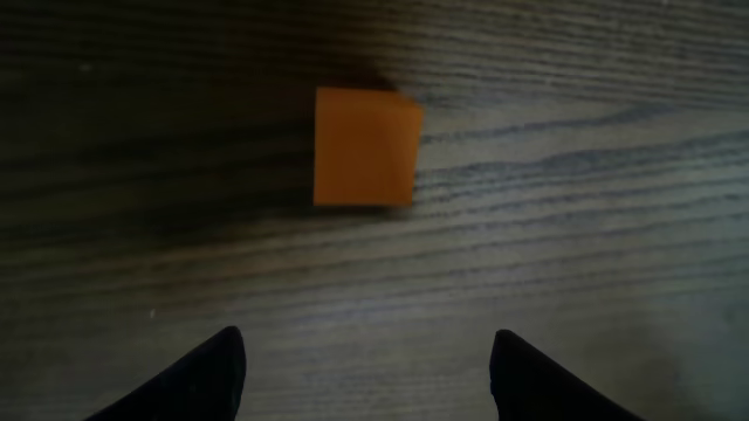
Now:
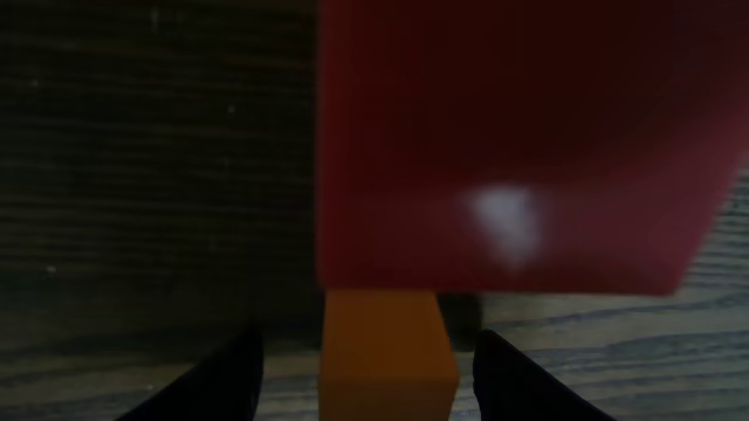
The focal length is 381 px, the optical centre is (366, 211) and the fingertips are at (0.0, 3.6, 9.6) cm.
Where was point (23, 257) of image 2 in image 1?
[62, 54]
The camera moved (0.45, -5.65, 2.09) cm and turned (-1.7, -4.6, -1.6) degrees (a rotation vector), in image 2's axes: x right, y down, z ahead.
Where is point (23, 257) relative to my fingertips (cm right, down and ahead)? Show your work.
Same point in image 1: (62, 54)
Lens distortion: small
Without the rotation = (62, 54) rotated by (1.7, 4.6, 1.6) degrees = (110, 42)
Disparity in y = 42 - 257 = -215 px
Pixels from centre = 42 - 211 = -169 px
Depth = (focal length × move down - pixels from centre × move ahead) / disparity = (381 × (-5.65) - (-169) × 2.09) / (-215) = (-2152.65 - (-353.21)) / (-215) = -1799.44 / (-215) = 8.4 cm
Right of the camera = (x - centre x) × depth / focal length = (23 - 366) × 8.4 / 381 = -7.6 cm
Down from the camera = (y - centre y) × depth / focal length = (257 - 211) × 8.4 / 381 = 1.0 cm
From the fingertips = (right, down, depth) - fingertips = (-7.6, 1.0, 8.4) - (0.0, 3.6, 9.6) = (-7.6, -2.6, -1.2) cm
If I closed now, would that point be between the fingertips? no
